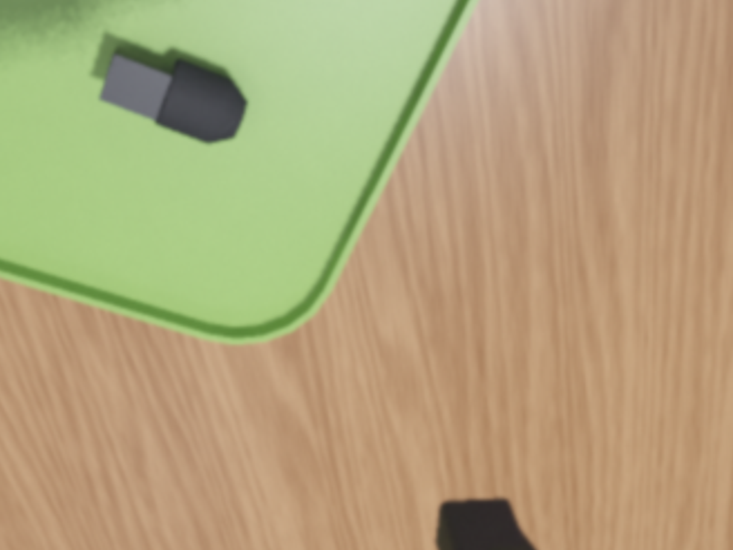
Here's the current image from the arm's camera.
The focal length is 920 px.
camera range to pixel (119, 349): 300 millimeters
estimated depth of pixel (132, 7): 244 millimeters
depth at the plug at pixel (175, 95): 240 millimeters
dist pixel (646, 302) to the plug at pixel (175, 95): 174 millimeters
